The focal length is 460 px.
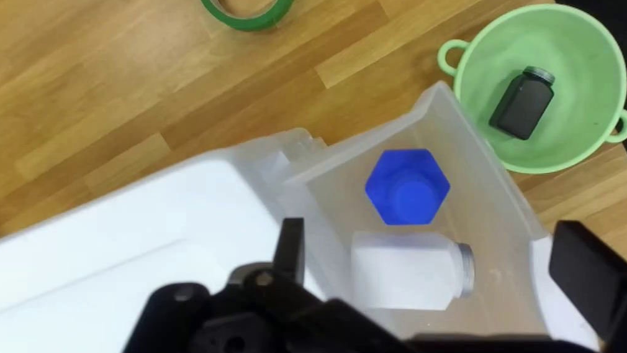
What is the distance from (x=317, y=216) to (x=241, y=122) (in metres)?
0.267

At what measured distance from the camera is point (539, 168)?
42.6cm

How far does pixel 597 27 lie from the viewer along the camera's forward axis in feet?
1.317

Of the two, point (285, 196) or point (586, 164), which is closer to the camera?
point (285, 196)

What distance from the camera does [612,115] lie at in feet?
1.352

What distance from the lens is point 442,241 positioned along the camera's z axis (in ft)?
0.820

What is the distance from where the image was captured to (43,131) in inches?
21.38

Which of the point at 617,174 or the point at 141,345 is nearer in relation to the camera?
the point at 141,345

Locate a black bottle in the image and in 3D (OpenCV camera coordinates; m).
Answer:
(522,105), at (0.205, -0.069, 0.435)

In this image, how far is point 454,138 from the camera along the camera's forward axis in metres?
0.227

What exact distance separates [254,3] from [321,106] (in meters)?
0.130

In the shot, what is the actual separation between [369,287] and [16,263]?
0.554 feet

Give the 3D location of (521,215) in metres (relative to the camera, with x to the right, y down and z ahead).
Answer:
(0.095, 0.018, 0.203)

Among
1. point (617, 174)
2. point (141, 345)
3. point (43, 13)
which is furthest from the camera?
point (43, 13)

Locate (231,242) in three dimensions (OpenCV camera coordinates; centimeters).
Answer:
(-3.5, 2.9, 20.2)

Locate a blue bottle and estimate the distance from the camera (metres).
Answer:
(407,187), 0.214 metres

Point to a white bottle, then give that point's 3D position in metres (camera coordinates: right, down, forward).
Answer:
(404,271), at (0.049, 0.051, 0.241)

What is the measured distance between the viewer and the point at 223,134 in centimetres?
51.8

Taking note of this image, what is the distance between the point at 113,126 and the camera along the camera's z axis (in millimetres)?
532

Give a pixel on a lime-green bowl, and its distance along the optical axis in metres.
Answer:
(596, 78), 0.436 metres

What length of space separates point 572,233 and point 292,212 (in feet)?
0.413
